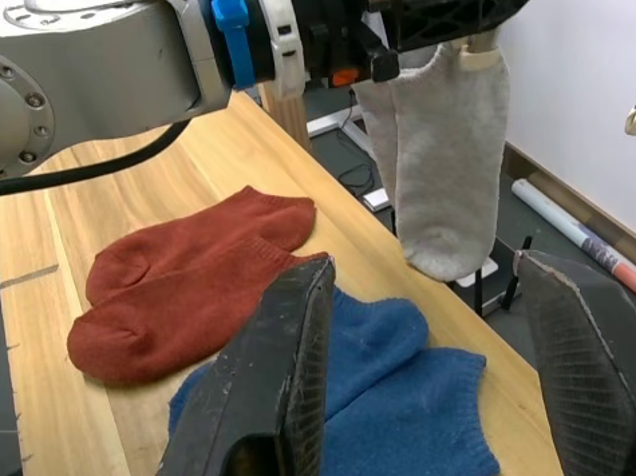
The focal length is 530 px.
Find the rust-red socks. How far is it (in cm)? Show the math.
Position in the image: (182, 284)
Endpoints: (67, 342), (312, 228)
Size in pixels = √((312 - 67)² + (342 - 228)²) = 270 px
Physical size ≈ 19.3 cm
Distance = focal length × physical size / size in pixels = 530 × 19.3 / 270 = 37.9 cm
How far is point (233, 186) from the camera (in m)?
0.498
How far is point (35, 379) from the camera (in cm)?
35.6
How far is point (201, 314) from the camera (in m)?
0.379
